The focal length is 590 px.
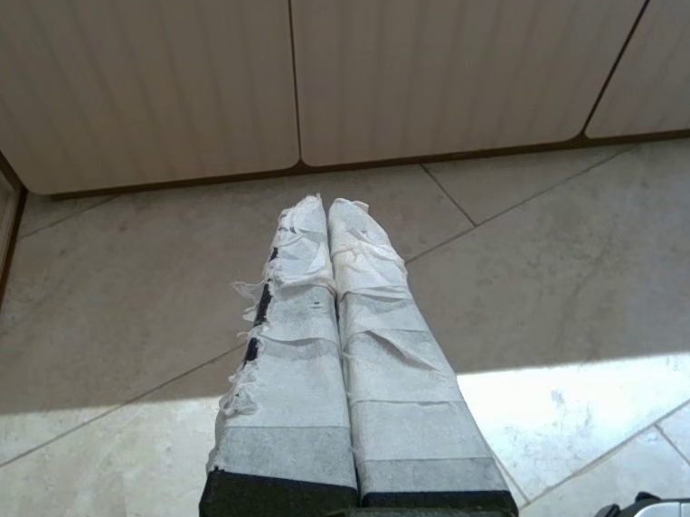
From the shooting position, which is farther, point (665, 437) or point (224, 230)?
point (224, 230)

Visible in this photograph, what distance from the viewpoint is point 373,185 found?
941 mm

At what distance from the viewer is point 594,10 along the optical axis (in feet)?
2.397

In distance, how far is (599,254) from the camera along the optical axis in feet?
2.889

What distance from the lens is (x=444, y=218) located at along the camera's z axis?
0.910 meters

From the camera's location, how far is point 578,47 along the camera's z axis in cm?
77.7

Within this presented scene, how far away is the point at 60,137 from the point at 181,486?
1.594ft

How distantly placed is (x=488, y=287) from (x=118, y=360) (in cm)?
51.9

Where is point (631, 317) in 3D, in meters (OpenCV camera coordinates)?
(0.374, 0.078, 0.826)

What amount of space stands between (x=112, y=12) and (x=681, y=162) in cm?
85.8

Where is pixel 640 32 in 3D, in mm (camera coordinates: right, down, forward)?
(361, -279, 772)

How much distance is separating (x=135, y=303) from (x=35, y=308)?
147 millimetres

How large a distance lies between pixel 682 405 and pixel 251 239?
0.597 meters

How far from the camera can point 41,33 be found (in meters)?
0.623

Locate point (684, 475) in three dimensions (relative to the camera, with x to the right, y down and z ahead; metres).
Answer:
(0.382, 0.248, 0.717)

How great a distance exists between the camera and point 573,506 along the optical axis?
0.694 m

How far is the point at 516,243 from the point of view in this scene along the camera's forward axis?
2.913 ft

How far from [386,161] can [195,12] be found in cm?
41.4

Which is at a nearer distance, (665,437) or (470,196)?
(665,437)

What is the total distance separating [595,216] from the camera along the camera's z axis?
3.007ft

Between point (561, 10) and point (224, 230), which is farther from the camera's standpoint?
point (224, 230)
